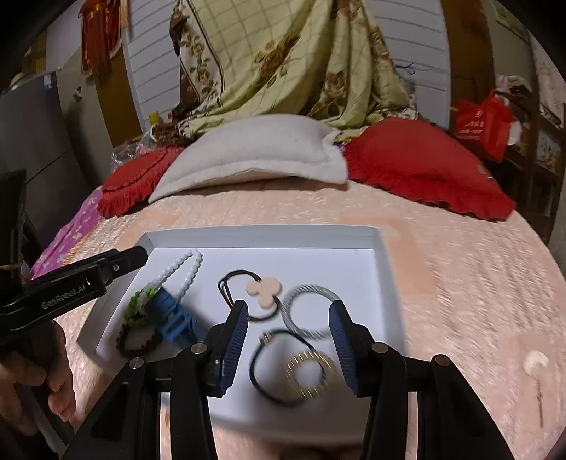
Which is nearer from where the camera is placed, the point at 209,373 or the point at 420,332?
the point at 209,373

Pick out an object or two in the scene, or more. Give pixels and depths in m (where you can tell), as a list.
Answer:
- grey ring (311,313)
- white tray (381,269): 0.209 m
- beige charm (265,292): 0.214 m
- small white hairpin (535,364)
- gold ring (307,377)

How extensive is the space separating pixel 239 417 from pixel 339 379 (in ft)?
0.281

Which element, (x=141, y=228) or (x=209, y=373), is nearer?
(x=209, y=373)

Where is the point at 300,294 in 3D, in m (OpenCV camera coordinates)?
(0.016, 0.043, 0.214)

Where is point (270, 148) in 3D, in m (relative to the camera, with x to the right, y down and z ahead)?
(-0.024, -0.178, 0.347)

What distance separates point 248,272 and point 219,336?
0.159 metres

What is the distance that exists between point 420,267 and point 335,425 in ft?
0.622

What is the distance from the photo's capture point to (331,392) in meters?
0.142

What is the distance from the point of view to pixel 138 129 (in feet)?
3.179

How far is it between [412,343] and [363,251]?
12.4cm

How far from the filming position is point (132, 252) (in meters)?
0.149

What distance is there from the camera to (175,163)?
420 millimetres

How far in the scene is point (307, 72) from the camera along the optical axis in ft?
1.942

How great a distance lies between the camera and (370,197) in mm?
332

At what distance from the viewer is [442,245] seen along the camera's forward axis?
0.775 feet

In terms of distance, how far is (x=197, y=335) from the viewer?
0.526ft

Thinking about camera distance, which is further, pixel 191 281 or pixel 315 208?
pixel 315 208
